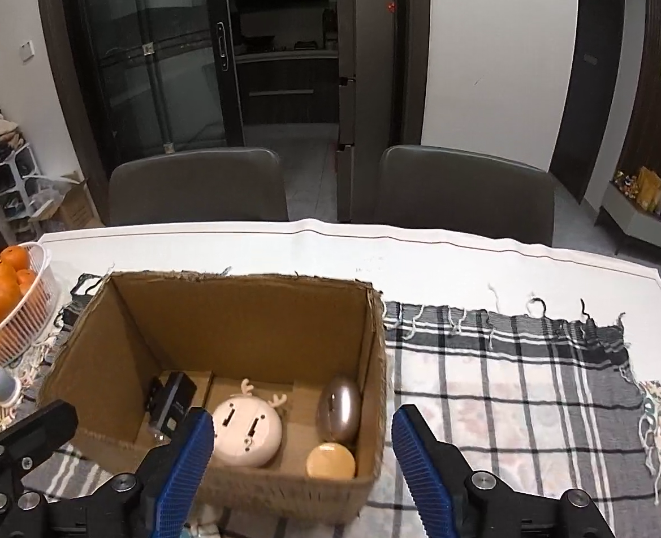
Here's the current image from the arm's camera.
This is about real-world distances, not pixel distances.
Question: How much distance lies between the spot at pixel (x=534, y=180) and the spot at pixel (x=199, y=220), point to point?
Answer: about 25.6 in

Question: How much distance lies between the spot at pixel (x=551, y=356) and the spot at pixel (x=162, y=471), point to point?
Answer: about 18.2 in

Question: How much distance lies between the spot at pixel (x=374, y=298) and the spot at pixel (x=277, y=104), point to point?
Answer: about 127.5 in

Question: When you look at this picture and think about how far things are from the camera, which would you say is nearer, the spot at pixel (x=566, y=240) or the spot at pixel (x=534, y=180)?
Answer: the spot at pixel (x=534, y=180)

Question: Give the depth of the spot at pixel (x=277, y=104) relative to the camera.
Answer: about 119.0 in

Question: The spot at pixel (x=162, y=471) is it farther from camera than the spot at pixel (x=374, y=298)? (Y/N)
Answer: N

